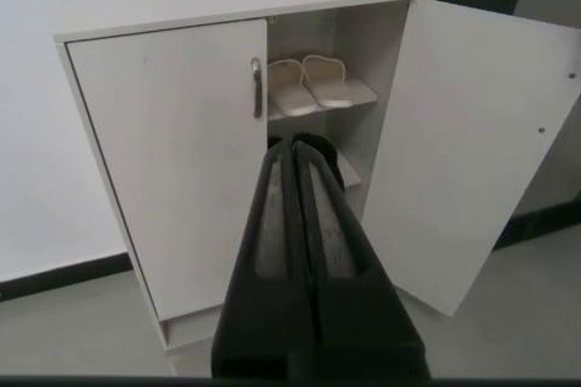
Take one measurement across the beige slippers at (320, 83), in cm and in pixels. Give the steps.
True size: about 7.7 cm
Opposite edges: (306, 86), (344, 78)
Size in the image = sqrt((344 - 306)^2 + (86 - 78)^2) = 39 px
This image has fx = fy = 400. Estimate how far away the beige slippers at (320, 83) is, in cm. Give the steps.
Distance = focal length * true size / size in the image = 400 * 7.7 / 39 = 79.0 cm
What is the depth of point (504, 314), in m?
1.059
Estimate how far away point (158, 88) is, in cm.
51.6
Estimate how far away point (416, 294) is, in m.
0.920
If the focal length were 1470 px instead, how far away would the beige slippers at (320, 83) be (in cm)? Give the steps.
Distance = focal length * true size / size in the image = 1470 * 7.7 / 39 = 290.2 cm
